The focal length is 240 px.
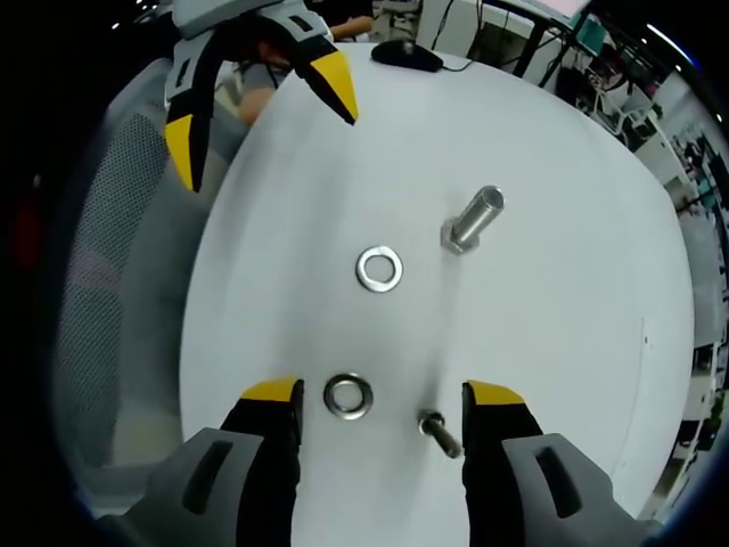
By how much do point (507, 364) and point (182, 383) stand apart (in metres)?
0.287

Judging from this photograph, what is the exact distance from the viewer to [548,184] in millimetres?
215

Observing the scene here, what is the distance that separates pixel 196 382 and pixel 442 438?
20.1 centimetres

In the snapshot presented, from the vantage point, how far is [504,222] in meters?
0.198

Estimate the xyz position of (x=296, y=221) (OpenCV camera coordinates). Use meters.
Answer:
(-0.064, -0.048, 0.192)

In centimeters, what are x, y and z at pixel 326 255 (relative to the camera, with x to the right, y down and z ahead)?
(-3.6, -1.8, 18.5)

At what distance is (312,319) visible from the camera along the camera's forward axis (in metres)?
0.174

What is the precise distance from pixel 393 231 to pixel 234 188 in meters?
0.163

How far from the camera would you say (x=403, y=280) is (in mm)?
182

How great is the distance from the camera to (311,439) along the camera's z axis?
0.497 feet

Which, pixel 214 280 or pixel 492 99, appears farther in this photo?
pixel 492 99

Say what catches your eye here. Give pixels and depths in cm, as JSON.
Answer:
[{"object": "small bolt", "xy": [437, 431], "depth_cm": 12.7}]

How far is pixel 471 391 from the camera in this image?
0.091 m

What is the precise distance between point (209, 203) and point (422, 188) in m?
0.213

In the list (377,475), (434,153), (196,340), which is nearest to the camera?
(377,475)

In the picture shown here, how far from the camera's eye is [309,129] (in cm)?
21.8

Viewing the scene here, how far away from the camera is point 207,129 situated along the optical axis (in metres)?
0.108

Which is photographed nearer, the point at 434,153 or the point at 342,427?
the point at 342,427
